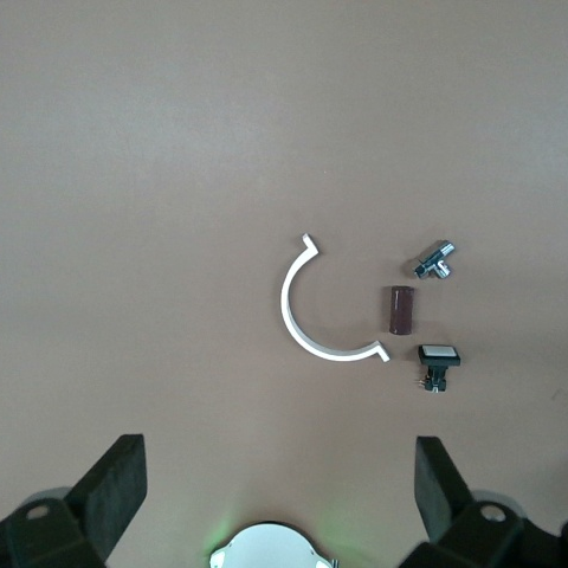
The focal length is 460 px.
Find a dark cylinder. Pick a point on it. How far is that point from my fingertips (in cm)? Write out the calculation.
Where the fingertips would meet: at (280, 462), depth: about 16.4 cm
Dark cylinder: at (401, 308), depth: about 59.4 cm
Ahead = object depth - fingertip depth = 59.4 - 16.4 = 43.0 cm
Right of the fingertips: about 13.0 cm
Down from the fingertips: about -3.7 cm
Straight-line distance = sqrt(ahead^2 + right^2 + down^2) = sqrt(43.0^2 + 13.0^2 + (-3.7)^2) = 45.1 cm
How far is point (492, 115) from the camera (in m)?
0.564
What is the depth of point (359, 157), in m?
0.583
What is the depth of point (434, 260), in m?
0.586
